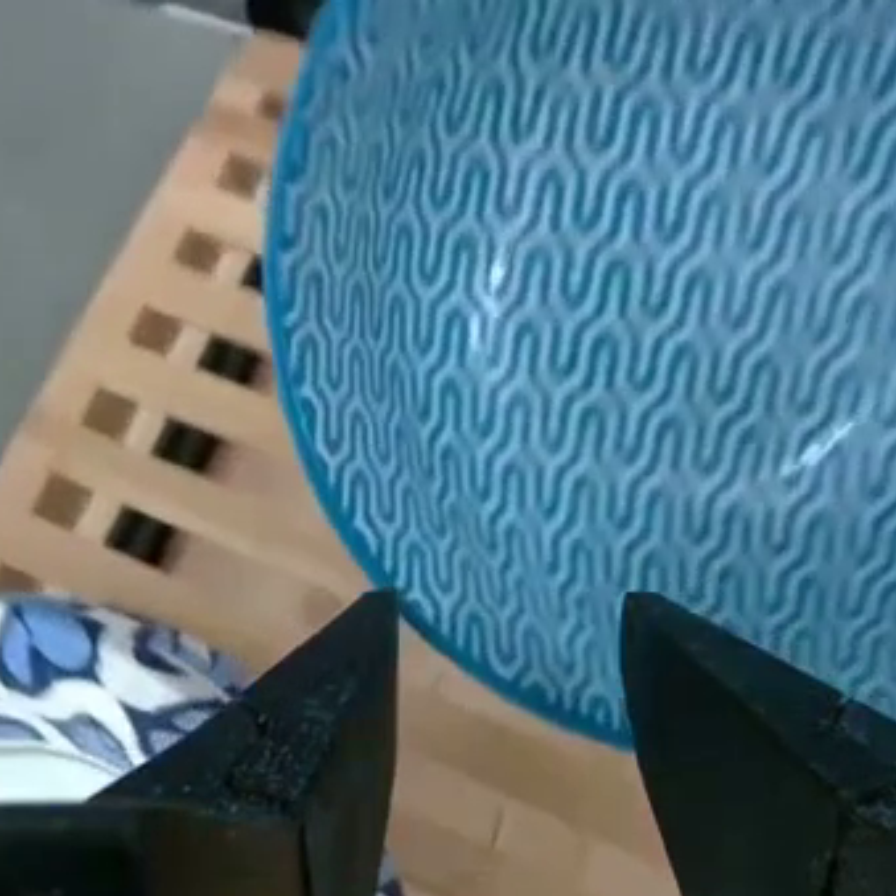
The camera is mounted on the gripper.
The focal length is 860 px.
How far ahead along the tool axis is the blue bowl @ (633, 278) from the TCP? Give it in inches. 2.1
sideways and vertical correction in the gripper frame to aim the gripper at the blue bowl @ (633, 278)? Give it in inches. right: 1.0, up: 1.5
